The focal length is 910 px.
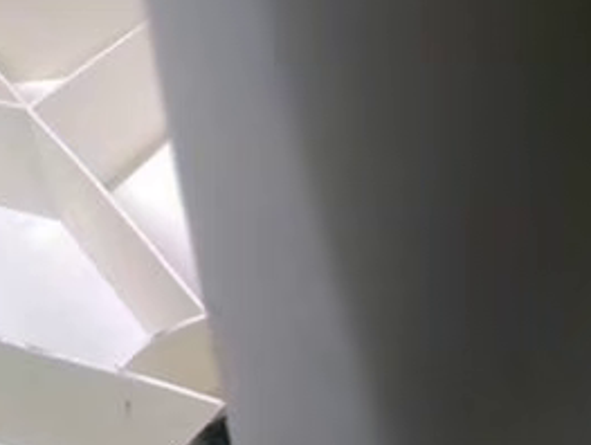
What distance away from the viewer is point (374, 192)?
0.158 ft

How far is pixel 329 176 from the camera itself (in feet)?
0.161

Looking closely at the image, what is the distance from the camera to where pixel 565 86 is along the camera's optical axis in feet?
0.140

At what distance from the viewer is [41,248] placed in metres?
0.237

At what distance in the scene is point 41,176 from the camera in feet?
0.797

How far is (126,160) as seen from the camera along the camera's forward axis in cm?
26.2

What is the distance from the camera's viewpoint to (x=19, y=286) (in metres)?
0.223

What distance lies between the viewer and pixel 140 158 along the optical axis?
10.54 inches

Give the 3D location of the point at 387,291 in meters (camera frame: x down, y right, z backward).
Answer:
(0.004, 0.005, -0.050)

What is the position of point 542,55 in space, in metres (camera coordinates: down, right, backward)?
(-0.008, 0.012, -0.042)

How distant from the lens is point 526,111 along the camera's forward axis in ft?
0.143

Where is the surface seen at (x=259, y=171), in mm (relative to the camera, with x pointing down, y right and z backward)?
(-3, -2, -52)
